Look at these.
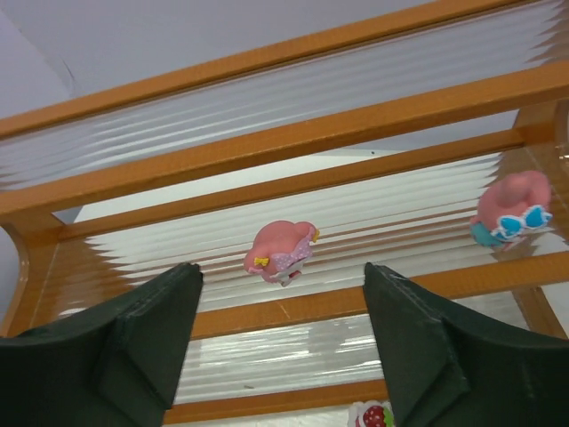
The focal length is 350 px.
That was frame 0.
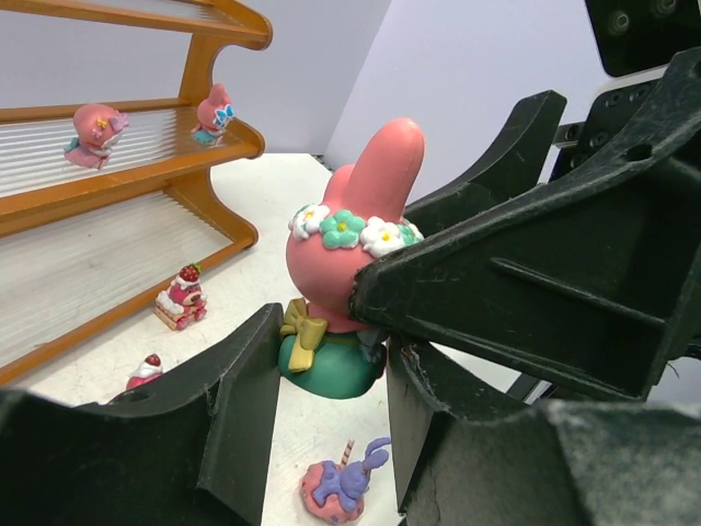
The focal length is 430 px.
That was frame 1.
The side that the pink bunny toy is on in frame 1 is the left.
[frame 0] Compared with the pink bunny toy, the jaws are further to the left in the image.
